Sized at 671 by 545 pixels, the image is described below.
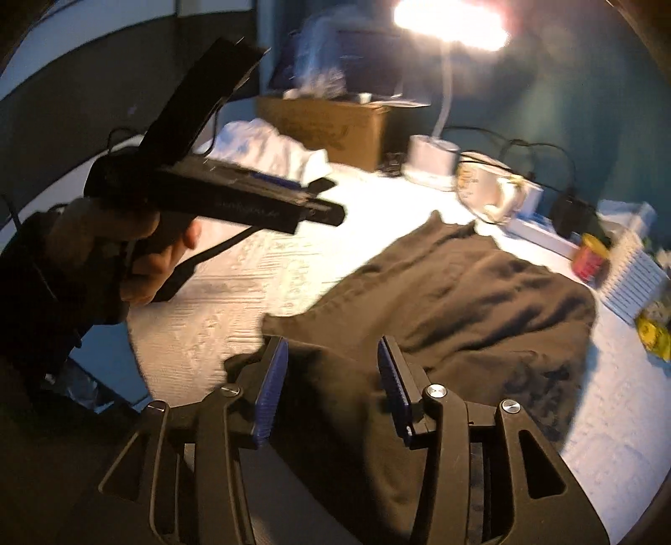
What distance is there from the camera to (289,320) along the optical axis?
0.22 meters

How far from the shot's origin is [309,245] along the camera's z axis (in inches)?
11.63

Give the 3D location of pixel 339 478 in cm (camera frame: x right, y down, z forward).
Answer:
(0.4, 13.0, 12.6)

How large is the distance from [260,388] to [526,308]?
25.0 cm

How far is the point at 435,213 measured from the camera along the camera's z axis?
0.34 metres

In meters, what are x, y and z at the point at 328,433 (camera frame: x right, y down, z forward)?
(-0.002, 0.103, 0.144)

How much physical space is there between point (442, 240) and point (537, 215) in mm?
237

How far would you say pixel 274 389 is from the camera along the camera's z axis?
0.281 ft

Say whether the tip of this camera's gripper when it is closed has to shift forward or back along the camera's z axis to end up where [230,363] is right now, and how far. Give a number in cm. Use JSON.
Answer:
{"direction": "forward", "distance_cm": 5.5}

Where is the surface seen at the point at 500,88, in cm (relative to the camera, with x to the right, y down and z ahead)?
(27.4, -30.1, 27.3)

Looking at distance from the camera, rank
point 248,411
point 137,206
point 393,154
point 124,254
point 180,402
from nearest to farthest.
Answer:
point 248,411
point 137,206
point 124,254
point 180,402
point 393,154

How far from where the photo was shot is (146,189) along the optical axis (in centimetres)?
9.5

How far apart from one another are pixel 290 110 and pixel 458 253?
37.9 centimetres

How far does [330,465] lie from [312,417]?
0.04 m

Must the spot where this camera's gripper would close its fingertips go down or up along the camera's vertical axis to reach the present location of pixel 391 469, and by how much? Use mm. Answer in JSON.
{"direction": "down", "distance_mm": 81}

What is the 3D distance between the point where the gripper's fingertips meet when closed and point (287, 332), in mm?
88

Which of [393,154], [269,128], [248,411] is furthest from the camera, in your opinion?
[393,154]

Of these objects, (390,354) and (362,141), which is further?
(362,141)

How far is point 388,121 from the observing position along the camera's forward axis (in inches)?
16.12

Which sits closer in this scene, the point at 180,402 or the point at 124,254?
the point at 124,254

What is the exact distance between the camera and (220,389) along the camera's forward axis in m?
0.07

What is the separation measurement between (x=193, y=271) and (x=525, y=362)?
0.33 metres

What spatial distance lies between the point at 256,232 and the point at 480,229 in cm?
31.7

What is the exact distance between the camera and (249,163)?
0.38 m

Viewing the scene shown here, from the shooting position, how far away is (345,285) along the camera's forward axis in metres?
0.25

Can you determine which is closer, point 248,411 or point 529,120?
point 248,411

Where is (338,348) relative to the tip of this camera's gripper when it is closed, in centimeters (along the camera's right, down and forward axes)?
(0.3, 2.3, 6.8)
